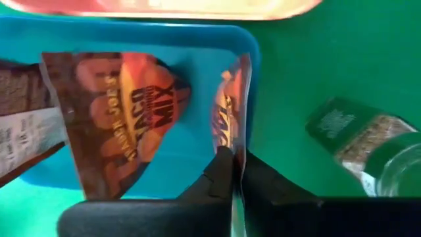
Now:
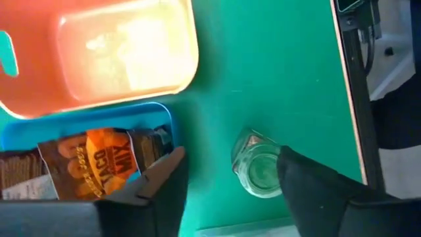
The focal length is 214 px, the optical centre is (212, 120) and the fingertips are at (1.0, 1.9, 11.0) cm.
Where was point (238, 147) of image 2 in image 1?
[341, 125]
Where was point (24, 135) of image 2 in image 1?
[19, 40]
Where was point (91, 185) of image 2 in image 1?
[122, 141]
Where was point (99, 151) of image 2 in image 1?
[138, 89]
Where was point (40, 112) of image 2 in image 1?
[49, 8]
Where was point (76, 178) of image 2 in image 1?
[102, 127]
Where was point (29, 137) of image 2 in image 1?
[27, 44]
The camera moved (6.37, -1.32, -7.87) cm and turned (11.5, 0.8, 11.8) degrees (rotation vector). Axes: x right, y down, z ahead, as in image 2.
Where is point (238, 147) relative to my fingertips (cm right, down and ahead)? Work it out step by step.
In image 1: (341, 125)
Lens distortion: small
With the camera's turn undone = (341, 125) rotated by (-11.5, -0.8, -11.8) degrees = (341, 142)
Shift in x = 341 - 238 = 103 px
Pixels from centre = 341 - 212 = 129 px
Depth = (focal length * move right - pixels from centre * move ahead) / shift = (214 * 6.37 - 129 * (-7.87)) / 103 = (1363.18 - (-1015.23)) / 103 = 2378.41 / 103 = 23.1 cm
Right of the camera = (x - centre x) * depth / focal length = (238 - 212) * 23.1 / 214 = 2.8 cm
Down from the camera = (y - centre y) * depth / focal length = (147 - 120) * 23.1 / 214 = 2.9 cm
Offset = (right, down, depth) - fingertips = (2.8, 2.9, 23.1) - (1.0, 1.9, 11.0) = (1.8, 1.0, 12.1) cm
Would closing now pinch that exact spot? no
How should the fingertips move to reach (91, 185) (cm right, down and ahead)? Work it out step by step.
In image 1: (122, 141)
Lens distortion: small
With the camera's turn undone = (122, 141) rotated by (-11.5, -0.8, -11.8) degrees = (125, 206)
Shift in x = 125 - 91 = 34 px
Pixels from centre = 125 - 212 = -87 px
Depth = (focal length * move right - pixels from centre * move ahead) / shift = (214 * 6.37 - (-87) * (-7.87)) / 34 = (1363.18 - 684.69) / 34 = 678.49 / 34 = 20.0 cm
Right of the camera ≈ -11.5 cm
Down from the camera ≈ 6.1 cm
Offset = (right, down, depth) - fingertips = (-11.5, 6.1, 20.0) - (1.0, 1.9, 11.0) = (-12.5, 4.2, 9.0) cm
Would closing now pinch that exact spot? no
